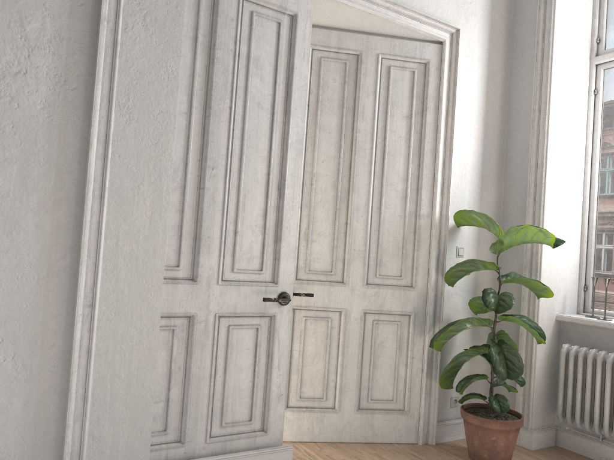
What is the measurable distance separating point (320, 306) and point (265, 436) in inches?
36.2

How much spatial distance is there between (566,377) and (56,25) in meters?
3.76

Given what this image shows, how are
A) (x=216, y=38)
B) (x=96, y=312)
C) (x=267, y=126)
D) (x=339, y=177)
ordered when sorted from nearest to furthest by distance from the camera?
1. (x=96, y=312)
2. (x=216, y=38)
3. (x=267, y=126)
4. (x=339, y=177)

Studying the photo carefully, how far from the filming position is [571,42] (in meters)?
3.93

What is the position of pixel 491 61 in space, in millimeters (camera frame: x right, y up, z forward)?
(1392, 1305, 4015)

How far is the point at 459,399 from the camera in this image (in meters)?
3.86

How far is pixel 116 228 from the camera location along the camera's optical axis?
2.59 metres

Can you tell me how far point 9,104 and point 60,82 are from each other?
0.24 meters

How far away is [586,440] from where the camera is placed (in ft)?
12.0

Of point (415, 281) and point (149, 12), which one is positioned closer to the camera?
point (149, 12)

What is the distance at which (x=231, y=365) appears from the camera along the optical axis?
296 centimetres

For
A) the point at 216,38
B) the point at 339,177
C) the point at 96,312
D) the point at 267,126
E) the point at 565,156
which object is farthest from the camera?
the point at 565,156

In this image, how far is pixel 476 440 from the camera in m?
3.37

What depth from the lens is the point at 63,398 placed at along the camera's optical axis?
247cm

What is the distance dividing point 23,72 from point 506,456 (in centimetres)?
343

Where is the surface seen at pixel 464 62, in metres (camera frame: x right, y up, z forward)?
(1.15, 1.25, 3.87)

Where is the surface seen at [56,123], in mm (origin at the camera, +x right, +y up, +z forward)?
(-1153, 511, 2448)

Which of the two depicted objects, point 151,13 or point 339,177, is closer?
point 151,13

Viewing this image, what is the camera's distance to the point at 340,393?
3.59 m

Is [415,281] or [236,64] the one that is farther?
[415,281]

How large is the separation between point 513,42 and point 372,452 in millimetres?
3204

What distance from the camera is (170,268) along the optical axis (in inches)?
109

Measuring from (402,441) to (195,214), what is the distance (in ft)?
7.01
